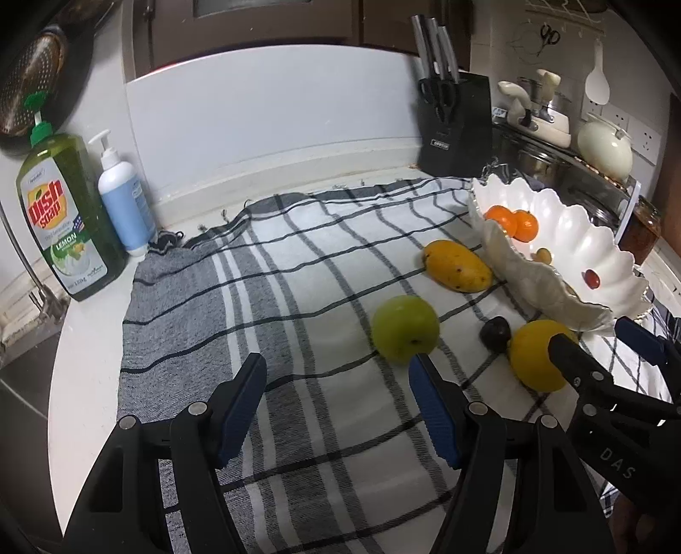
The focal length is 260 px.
Q1. Where along the depth axis is the white pump bottle at [124, 205], counting from the camera?
(a) 0.170 metres
(b) 0.120 metres
(c) 0.241 metres
A1. c

Q2. Is the apple at [404, 328] at less than 0.067 metres from the camera?
(a) Yes
(b) No
A2. b

Q3. How far does the spot at [202, 288] lie from the point of view of this shot?
(a) 0.449 metres
(b) 0.245 metres
A3. b

Q4. what is distance of the spot at [201, 332] to the camera
(a) 0.324 metres
(b) 0.207 metres
(c) 0.132 metres
(d) 0.508 metres
A4. b

Q5. How much distance separates the camera from the spot at [151, 394]?
(a) 0.106 metres
(b) 0.158 metres
A5. b

